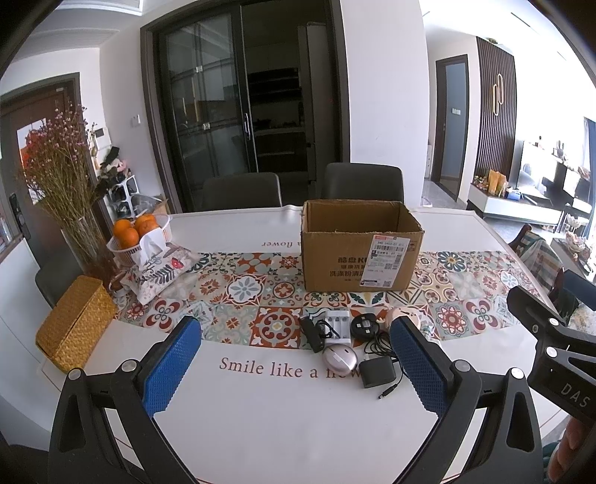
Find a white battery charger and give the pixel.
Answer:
(338,323)

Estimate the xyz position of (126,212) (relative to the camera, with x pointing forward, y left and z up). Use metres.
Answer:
(1.659, 1.550, 0.378)

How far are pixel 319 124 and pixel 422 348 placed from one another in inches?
71.47

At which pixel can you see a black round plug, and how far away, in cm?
[364,324], 38.3 cm

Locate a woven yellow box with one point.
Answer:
(75, 328)

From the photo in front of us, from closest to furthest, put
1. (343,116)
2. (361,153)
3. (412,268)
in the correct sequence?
(412,268) < (343,116) < (361,153)

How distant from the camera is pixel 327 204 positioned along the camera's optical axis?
0.519m

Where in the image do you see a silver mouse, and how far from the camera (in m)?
(340, 359), 0.330 m

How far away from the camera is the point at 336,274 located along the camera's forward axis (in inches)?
17.80

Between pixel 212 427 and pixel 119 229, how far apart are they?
0.689 metres

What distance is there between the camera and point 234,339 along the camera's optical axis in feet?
1.340

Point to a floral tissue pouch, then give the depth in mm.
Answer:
[160,266], 519 mm

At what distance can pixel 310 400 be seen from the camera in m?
0.304

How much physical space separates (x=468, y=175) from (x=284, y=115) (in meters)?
2.728

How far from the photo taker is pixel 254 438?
10.01 inches

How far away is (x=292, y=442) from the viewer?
248mm

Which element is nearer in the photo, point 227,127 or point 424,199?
point 227,127

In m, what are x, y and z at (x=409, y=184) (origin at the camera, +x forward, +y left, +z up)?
(1.563, -0.883, 0.529)

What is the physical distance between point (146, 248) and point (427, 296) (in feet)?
2.266

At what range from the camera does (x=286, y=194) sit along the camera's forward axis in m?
2.846

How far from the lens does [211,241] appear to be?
2.325ft

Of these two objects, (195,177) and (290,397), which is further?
(195,177)

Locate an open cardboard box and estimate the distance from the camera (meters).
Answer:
(360,247), 0.407 meters
